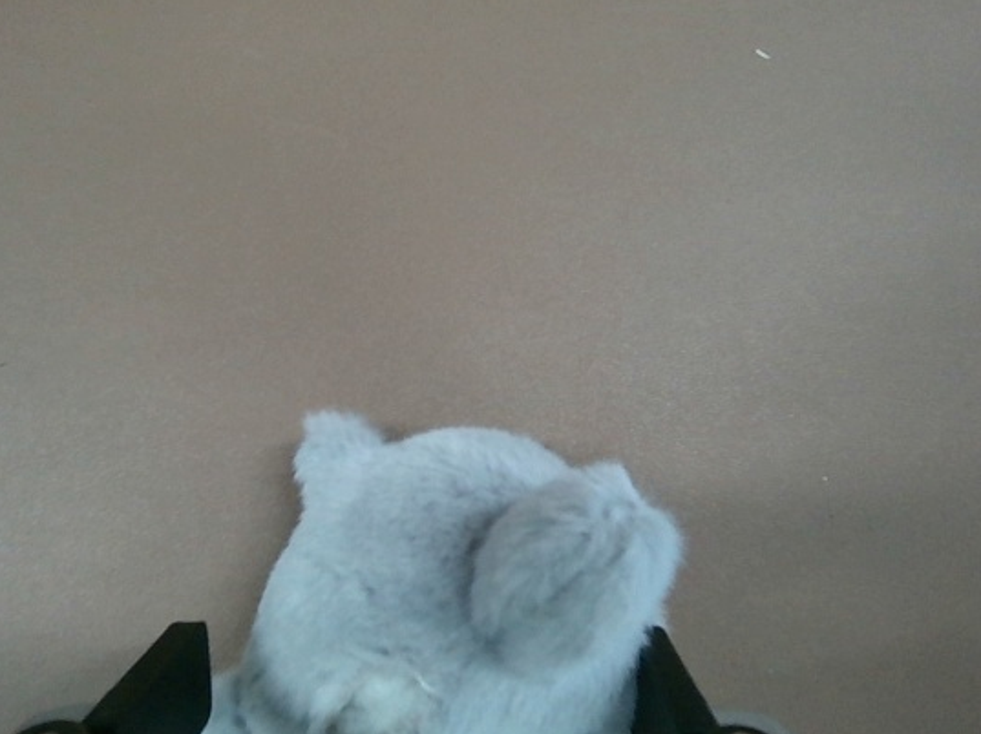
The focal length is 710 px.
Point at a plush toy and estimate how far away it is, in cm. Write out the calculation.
Location: (466, 590)
Endpoints: (260, 603), (632, 696)
Size in pixels = sqrt((632 - 260)^2 + (696 - 603)^2) = 383 px
Real size: about 7.5 cm
Distance = focal length * real size / size in pixels = 710 * 7.5 / 383 = 13.9 cm
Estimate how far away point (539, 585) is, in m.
0.126
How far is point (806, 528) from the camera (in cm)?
19.8
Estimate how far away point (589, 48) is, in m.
0.223
